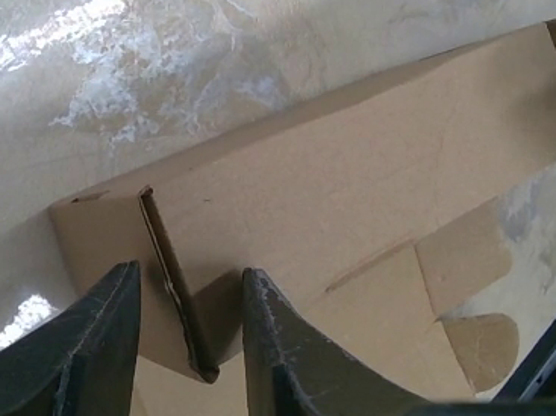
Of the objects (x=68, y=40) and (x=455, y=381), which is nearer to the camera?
(x=68, y=40)

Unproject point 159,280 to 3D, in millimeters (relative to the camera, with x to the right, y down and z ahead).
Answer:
(-29, 18, 143)

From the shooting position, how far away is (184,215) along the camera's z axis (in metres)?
0.140

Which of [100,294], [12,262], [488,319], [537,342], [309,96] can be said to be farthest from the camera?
[537,342]

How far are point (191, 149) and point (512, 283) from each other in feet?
0.811

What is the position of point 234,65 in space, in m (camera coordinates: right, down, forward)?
(-0.019, -0.062, 0.256)

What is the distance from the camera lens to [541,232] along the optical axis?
0.410 meters

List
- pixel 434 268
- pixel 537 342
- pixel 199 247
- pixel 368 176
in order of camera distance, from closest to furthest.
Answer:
pixel 199 247, pixel 368 176, pixel 434 268, pixel 537 342

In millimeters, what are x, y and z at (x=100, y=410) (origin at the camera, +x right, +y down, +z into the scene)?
(-29, 33, 94)

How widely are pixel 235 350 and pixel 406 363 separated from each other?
194 millimetres

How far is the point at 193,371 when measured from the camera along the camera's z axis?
0.144 m

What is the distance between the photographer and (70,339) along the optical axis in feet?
0.302

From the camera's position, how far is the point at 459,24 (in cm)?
35.1

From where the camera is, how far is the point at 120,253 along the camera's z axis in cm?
16.1

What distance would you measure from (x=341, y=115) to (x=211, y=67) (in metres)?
0.098

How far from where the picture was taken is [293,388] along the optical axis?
77 mm

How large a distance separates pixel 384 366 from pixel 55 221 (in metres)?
0.183

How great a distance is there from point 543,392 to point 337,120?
0.331m

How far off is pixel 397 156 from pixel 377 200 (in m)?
0.016

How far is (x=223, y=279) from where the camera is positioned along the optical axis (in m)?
0.146

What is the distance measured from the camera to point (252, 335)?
0.367ft

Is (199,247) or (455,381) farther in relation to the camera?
(455,381)
